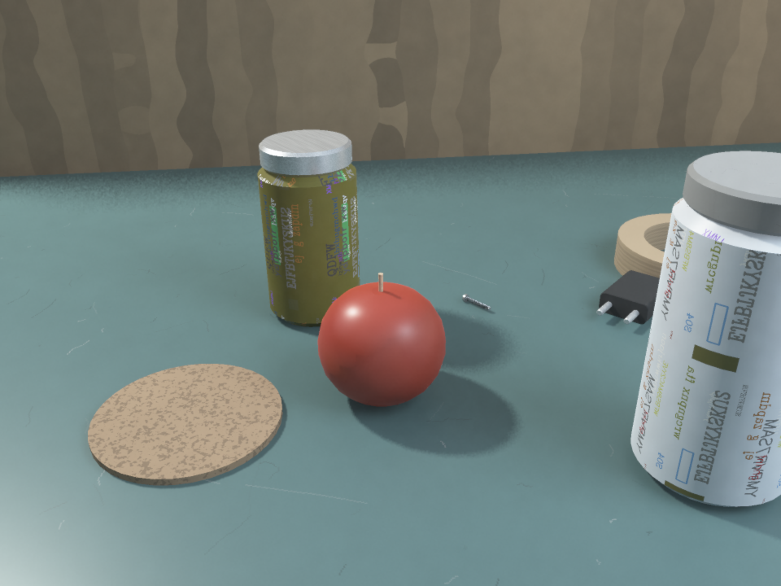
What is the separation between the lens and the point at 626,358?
445 millimetres

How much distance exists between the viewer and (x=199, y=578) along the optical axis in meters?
0.298

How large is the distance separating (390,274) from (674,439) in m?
0.275

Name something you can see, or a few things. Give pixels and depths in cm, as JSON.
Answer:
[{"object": "plug", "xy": [630, 298], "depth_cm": 48.2}]

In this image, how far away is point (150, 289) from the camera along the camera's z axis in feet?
1.754

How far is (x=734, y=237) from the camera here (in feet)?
0.908

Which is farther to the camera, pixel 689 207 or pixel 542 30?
pixel 542 30

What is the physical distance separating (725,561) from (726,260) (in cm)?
12.9

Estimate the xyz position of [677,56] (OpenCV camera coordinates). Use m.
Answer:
(0.323, -0.266, 0.809)

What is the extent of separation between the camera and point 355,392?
0.378 m

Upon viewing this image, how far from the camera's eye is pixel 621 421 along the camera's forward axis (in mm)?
389

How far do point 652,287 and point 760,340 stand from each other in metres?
0.215

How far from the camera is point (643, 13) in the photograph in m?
0.783

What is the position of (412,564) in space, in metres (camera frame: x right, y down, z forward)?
(0.009, 0.115, 0.303)

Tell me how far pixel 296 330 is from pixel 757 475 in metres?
0.283

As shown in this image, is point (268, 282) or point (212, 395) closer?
point (212, 395)

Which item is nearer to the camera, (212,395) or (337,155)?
(212,395)

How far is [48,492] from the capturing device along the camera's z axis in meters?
0.343
